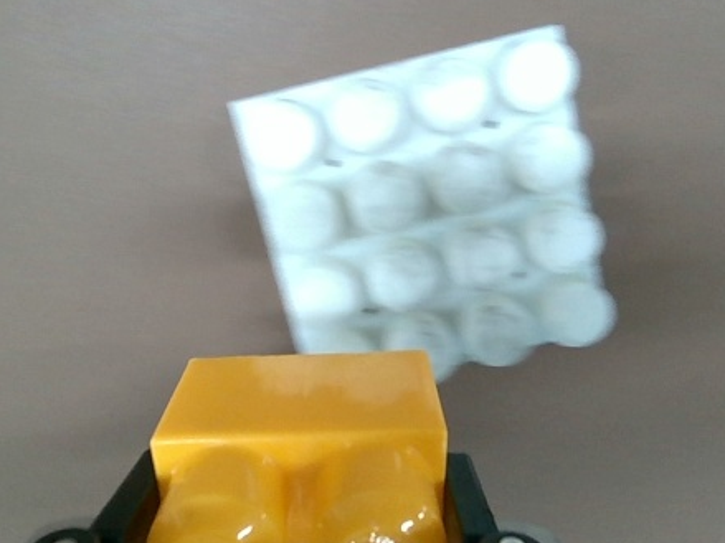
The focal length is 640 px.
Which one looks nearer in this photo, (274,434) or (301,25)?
(274,434)

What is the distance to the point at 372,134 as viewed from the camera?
231 millimetres

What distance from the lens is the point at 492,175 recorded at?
0.24m

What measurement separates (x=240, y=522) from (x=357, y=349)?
142 millimetres

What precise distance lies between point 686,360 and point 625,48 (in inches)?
5.52

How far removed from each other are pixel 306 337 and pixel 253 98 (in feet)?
0.32

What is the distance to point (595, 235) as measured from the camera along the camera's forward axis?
0.25 meters

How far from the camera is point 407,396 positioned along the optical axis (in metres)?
0.15

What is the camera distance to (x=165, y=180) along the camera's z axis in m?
0.25

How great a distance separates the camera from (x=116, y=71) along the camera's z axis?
0.783 feet

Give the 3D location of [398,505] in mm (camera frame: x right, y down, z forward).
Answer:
(7, 44, 122)

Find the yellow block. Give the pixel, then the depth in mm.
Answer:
[298,474], 135 mm

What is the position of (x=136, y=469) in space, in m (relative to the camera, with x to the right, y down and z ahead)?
(-0.051, 0.044, 0.144)

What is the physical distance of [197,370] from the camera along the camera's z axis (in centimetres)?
15.9

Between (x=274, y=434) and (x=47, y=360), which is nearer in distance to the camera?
(x=274, y=434)

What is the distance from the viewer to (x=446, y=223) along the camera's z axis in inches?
9.85

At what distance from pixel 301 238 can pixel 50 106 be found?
110 millimetres

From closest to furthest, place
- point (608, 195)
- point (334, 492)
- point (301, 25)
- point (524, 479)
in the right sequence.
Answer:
1. point (334, 492)
2. point (301, 25)
3. point (608, 195)
4. point (524, 479)
